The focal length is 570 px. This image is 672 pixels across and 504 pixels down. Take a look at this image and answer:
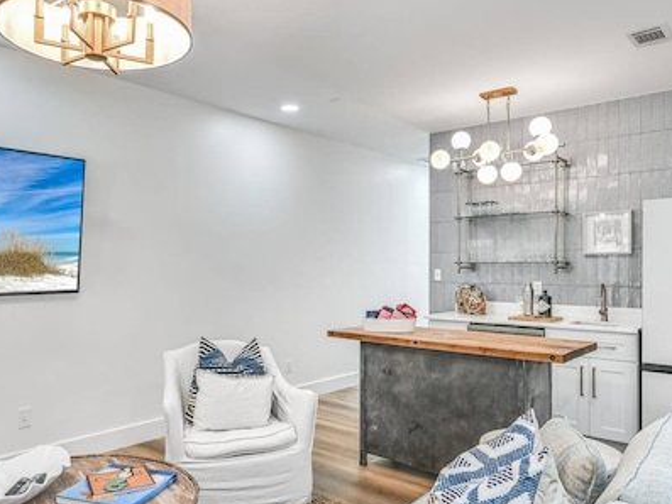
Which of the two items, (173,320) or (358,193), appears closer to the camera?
(173,320)

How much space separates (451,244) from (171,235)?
2681 millimetres

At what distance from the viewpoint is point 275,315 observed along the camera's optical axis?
5239 millimetres

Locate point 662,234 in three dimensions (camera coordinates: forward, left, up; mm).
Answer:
(3910, -2149, 114)

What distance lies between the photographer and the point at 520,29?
3.32 m

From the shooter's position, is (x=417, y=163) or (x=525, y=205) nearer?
(x=525, y=205)

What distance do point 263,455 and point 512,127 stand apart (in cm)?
371

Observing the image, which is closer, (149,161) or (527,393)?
(527,393)

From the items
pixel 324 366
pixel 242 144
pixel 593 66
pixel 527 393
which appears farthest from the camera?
pixel 324 366

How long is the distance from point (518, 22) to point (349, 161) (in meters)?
3.09

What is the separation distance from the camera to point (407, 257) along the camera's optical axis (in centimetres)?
707

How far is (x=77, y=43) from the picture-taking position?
80.6 inches

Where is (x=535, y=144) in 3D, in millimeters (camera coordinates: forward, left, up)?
(3616, -1223, 660)

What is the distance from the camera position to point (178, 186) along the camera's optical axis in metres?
4.43

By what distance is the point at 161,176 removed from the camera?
4305 mm

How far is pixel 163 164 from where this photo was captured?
432 cm

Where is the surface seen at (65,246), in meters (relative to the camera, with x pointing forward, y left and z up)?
(3.66, 1.79, 0.04)

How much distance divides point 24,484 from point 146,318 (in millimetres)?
2283

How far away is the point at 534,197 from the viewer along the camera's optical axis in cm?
513

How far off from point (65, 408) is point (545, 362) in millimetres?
3015

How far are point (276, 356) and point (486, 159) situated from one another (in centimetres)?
264

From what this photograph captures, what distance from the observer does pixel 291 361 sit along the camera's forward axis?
5450 mm

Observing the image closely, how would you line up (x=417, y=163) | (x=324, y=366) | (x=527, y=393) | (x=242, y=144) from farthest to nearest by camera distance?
(x=417, y=163) > (x=324, y=366) > (x=242, y=144) > (x=527, y=393)
